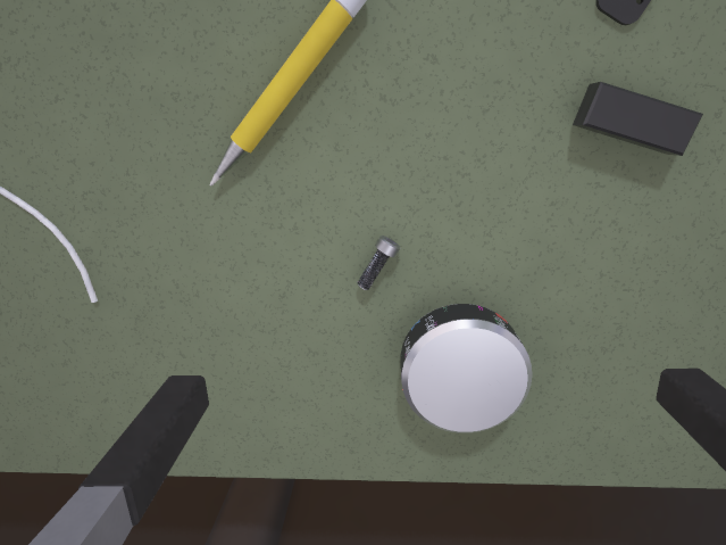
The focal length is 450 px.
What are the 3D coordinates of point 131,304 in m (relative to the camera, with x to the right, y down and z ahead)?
(-0.168, 0.023, 0.329)

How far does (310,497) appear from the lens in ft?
2.15

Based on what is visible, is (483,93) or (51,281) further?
(51,281)

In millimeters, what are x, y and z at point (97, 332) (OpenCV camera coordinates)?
(-197, 45, 338)

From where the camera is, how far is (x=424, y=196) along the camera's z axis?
29.5cm

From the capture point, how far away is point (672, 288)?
30.5cm

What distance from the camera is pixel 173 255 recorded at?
0.32 metres

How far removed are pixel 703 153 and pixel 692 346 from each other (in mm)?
132

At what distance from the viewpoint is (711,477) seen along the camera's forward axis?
0.35 m

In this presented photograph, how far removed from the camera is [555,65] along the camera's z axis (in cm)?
26.7

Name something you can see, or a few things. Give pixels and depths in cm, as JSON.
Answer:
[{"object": "can", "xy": [464, 369], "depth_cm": 29.2}, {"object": "bolt", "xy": [378, 261], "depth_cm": 29.8}, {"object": "block", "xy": [636, 118], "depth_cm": 25.7}, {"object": "marker", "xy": [289, 81], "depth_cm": 26.4}]

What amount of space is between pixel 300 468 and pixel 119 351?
0.17 m

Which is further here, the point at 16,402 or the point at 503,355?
the point at 16,402

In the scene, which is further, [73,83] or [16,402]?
[16,402]

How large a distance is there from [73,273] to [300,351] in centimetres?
17.1

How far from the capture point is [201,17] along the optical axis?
269 mm

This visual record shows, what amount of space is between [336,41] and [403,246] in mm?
132

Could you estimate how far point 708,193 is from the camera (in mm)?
285
